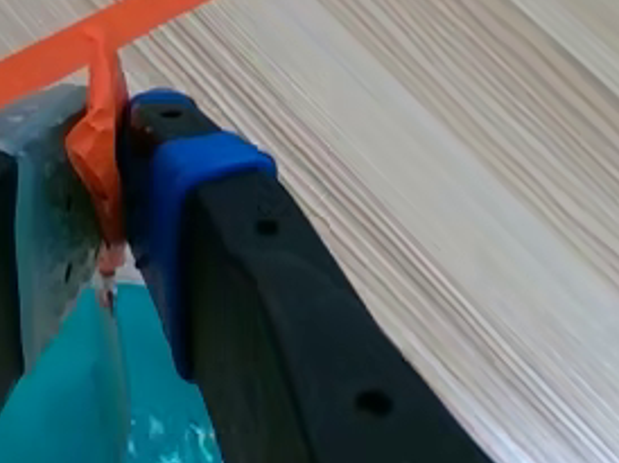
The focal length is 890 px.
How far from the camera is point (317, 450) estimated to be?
0.212 ft

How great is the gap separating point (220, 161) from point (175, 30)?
273 millimetres

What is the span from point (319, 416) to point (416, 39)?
1.107 feet

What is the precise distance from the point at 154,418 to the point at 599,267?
0.604 ft

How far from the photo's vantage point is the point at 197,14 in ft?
1.195

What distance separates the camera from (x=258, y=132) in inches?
13.66

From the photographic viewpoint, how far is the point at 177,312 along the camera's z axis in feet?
0.355

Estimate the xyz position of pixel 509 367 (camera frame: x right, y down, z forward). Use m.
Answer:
(0.069, 0.046, 0.331)

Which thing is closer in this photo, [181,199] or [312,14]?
[181,199]

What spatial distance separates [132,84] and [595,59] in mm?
208

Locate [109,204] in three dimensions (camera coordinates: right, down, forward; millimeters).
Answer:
(-27, -4, 120)

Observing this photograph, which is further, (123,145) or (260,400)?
(123,145)

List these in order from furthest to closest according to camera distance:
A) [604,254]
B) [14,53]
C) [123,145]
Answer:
[604,254]
[14,53]
[123,145]

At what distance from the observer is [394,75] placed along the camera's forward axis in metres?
0.375

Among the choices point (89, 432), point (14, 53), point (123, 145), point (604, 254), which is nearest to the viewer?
point (123, 145)

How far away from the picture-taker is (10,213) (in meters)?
0.098

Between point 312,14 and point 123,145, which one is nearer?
point 123,145

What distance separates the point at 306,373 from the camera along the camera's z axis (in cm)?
7.1

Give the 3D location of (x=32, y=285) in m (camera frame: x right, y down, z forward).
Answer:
(-0.034, 0.007, 0.108)

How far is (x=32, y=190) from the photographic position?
104mm

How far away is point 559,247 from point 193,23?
6.70 inches

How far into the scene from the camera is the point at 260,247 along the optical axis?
0.087 m

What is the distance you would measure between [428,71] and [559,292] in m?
0.104
